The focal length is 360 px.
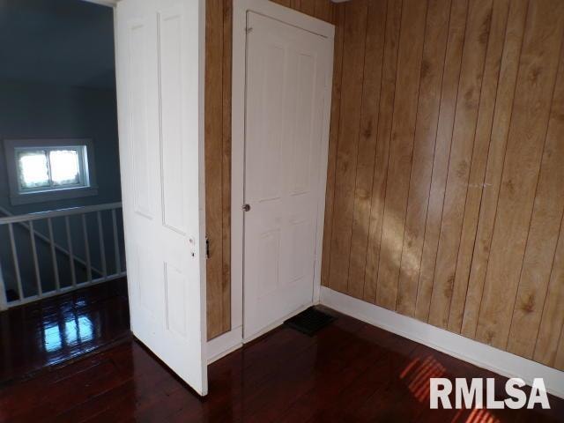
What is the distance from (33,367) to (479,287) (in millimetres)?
2754

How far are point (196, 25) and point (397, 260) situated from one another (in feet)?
6.34

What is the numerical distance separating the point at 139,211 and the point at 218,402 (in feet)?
3.85

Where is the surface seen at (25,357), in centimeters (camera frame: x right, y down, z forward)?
(-160, 91, 228)

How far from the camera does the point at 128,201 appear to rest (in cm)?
231

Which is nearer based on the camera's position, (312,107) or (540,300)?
(540,300)

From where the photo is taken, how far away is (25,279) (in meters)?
4.68

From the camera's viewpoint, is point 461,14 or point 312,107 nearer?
point 461,14

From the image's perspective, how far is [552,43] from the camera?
1.85m

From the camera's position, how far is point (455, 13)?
2.12 metres

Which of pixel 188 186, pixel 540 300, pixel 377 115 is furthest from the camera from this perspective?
pixel 377 115

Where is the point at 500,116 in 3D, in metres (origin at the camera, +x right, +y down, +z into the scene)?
(1.23, -0.53, 2.05)

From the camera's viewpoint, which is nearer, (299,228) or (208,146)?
(208,146)

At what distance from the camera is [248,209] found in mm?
2301

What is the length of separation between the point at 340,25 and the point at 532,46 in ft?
4.05

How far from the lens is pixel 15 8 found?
2.58 m

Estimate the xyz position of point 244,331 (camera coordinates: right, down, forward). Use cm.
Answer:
(-25, 81, 246)

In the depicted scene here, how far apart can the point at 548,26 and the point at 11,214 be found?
17.0ft

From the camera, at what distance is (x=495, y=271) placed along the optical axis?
2.19m

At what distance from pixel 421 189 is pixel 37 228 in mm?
4475

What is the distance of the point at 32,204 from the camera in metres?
4.41

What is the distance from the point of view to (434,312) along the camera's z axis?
2.48 m

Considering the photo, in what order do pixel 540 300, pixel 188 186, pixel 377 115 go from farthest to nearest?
pixel 377 115 → pixel 540 300 → pixel 188 186
